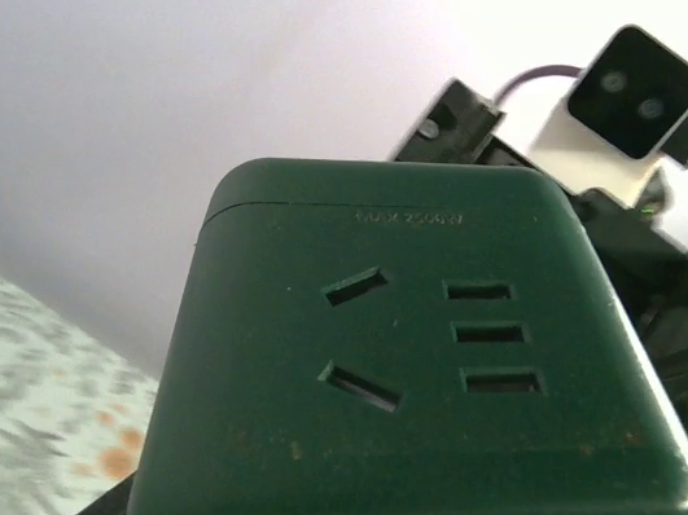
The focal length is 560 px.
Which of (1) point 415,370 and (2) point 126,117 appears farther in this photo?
(2) point 126,117

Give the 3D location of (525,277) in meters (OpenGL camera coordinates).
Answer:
(0.024, -0.003, -0.074)

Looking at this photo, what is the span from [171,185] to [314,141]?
185 millimetres

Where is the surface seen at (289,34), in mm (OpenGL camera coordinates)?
(-61, 256, -648)

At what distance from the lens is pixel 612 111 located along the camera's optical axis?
216mm

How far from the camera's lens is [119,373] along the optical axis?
69.4 centimetres

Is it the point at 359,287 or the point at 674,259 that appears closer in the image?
the point at 359,287

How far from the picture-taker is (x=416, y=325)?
0.07 m

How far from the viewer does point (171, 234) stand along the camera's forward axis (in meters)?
0.73

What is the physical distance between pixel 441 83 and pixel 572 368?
25.42 inches

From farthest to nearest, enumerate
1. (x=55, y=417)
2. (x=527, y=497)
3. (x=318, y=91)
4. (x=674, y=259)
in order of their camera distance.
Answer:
(x=318, y=91), (x=55, y=417), (x=674, y=259), (x=527, y=497)

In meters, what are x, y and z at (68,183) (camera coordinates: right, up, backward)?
(-0.336, 0.091, -0.711)

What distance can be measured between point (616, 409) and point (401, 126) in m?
0.65

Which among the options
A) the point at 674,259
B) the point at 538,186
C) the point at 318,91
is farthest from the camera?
the point at 318,91

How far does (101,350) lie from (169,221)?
0.576 ft

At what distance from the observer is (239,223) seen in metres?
0.08

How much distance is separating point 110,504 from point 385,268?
4.4cm

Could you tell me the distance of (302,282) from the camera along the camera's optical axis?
7.3cm

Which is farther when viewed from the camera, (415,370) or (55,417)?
(55,417)

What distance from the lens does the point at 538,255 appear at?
0.251 ft

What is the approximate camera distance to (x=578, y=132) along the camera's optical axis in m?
0.23

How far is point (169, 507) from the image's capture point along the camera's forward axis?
0.05 meters

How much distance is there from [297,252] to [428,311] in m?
0.02
